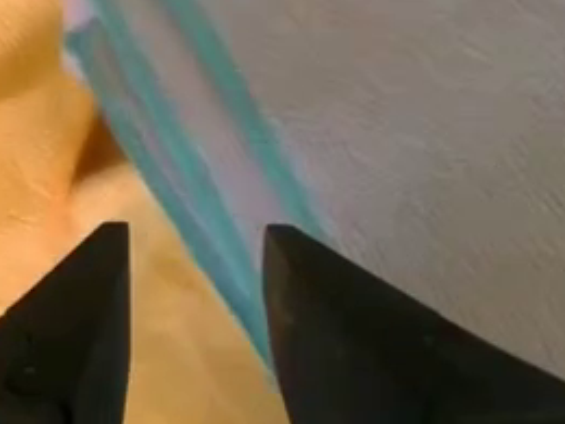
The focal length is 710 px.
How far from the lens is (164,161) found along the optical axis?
173 millimetres

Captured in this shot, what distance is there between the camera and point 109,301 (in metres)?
0.080

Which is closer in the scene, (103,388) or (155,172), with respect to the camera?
(103,388)

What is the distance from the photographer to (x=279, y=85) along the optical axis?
6.95 inches

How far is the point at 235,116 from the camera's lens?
175 mm

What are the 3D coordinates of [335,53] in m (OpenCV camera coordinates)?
(0.013, -0.040, 0.180)

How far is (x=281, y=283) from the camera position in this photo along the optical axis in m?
0.099

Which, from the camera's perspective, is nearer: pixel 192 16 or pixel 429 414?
pixel 429 414

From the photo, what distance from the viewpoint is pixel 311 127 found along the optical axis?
0.578 ft

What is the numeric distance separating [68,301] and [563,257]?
13.4 cm

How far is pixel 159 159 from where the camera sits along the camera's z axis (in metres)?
0.173

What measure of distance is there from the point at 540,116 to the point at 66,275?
0.432ft

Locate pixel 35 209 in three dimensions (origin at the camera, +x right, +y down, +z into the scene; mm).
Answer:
(-67, 0, 186)

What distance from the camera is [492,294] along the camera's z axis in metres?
0.176

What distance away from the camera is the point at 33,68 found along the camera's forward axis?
0.194 m

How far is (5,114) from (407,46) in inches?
4.37

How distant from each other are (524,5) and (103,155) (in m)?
0.111

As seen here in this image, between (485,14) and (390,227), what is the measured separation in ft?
0.189

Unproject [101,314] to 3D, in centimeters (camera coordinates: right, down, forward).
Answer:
(-1.9, 1.1, 7.5)

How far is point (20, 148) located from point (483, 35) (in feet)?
0.407
